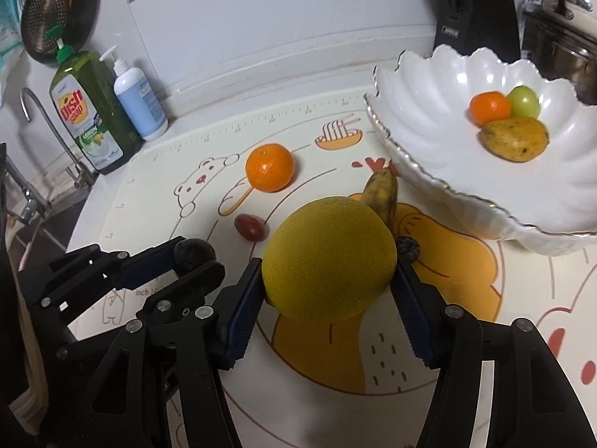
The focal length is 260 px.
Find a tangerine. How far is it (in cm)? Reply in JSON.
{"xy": [270, 163], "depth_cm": 21.7}
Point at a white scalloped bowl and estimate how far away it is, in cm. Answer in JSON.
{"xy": [547, 190], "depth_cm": 17.7}
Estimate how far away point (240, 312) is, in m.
0.08
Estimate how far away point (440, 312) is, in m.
0.07
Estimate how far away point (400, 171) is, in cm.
16.8
